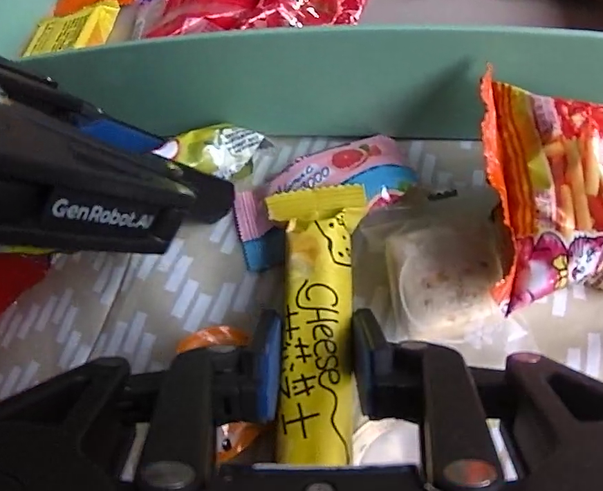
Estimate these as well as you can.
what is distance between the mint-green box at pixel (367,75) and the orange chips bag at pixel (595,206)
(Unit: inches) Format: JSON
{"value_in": 3.8}
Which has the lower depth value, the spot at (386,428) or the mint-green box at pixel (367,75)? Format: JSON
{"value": "spot at (386,428)"}
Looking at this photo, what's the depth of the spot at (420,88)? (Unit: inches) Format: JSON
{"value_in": 7.2}
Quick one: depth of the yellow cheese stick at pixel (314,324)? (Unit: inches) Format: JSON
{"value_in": 5.4}
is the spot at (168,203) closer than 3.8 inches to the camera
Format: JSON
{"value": false}
